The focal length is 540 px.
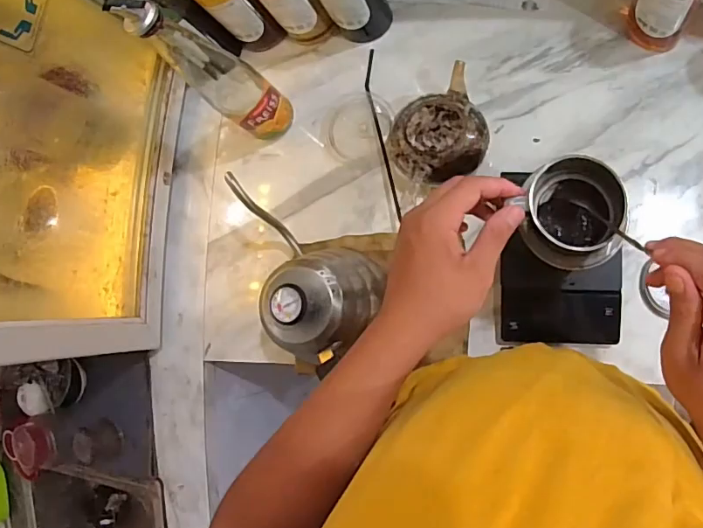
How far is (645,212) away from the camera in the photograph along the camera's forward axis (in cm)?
53.1

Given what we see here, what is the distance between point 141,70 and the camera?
26.08 inches

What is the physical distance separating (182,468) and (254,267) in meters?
0.287

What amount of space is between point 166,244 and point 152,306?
0.288 feet

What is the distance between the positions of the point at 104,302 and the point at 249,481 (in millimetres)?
317

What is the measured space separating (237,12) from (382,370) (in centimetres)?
46.7

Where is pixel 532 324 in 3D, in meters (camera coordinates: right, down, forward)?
(0.404, 0.129, 1.150)

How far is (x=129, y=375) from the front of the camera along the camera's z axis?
2.259 ft

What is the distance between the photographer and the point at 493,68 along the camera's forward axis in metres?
0.602

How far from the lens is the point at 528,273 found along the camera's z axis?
112.1 centimetres

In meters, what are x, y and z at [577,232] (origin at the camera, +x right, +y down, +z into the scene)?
(0.188, -0.032, 0.425)

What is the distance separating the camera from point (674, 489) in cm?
25.1

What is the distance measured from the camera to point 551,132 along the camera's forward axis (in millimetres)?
576

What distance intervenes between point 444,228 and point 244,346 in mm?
367

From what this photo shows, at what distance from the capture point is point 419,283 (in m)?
0.372

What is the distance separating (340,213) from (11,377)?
593 mm

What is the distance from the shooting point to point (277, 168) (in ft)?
2.208

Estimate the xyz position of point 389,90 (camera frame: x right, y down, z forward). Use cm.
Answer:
(4.0, -21.0, 62.4)
